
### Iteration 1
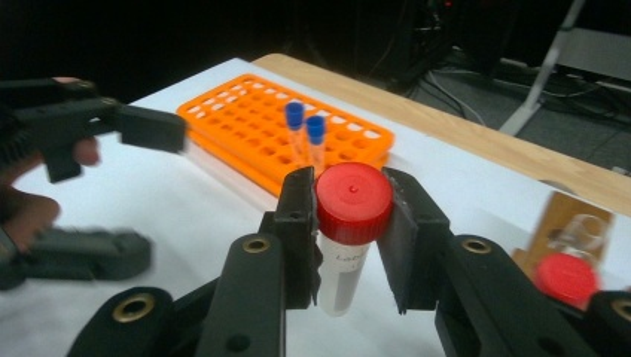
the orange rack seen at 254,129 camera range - 357 millimetres
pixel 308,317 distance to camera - 252 millimetres
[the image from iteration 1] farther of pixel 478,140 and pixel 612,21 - Pixel 612,21

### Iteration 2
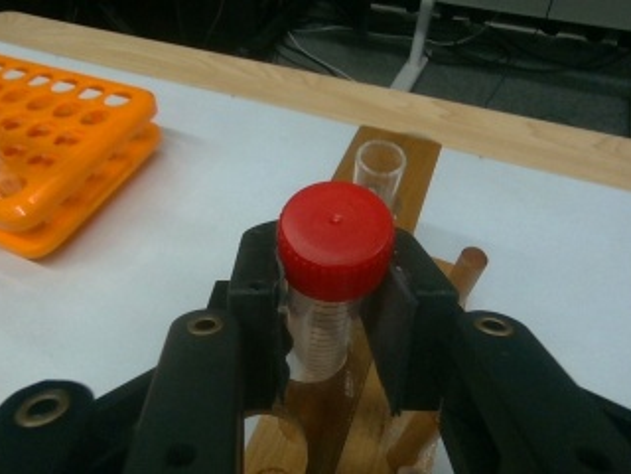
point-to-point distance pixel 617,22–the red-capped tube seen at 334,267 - 1666 millimetres
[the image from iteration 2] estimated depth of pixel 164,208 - 267 millimetres
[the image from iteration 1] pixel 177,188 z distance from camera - 363 millimetres
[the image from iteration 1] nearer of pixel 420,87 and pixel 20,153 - Pixel 20,153
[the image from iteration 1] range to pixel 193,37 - 1177 millimetres
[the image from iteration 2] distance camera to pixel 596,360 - 213 millimetres
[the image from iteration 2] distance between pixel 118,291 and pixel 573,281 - 247 millimetres
